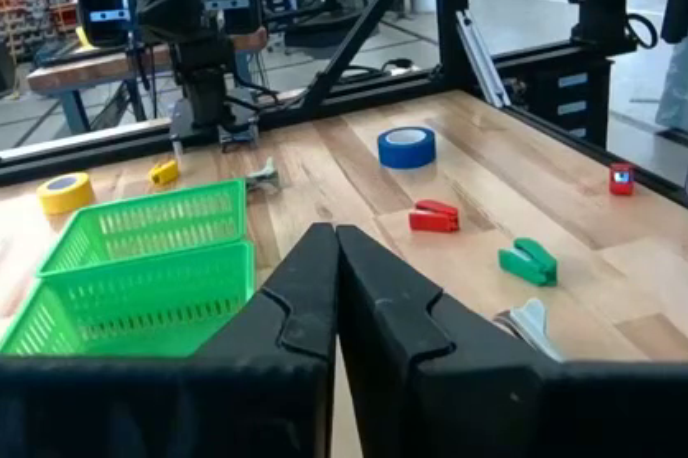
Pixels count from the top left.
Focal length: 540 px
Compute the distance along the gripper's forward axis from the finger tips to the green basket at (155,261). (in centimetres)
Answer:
23.5 centimetres
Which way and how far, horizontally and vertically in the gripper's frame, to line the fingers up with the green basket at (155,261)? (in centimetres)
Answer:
Left by 10.7 centimetres, then down by 13.7 centimetres
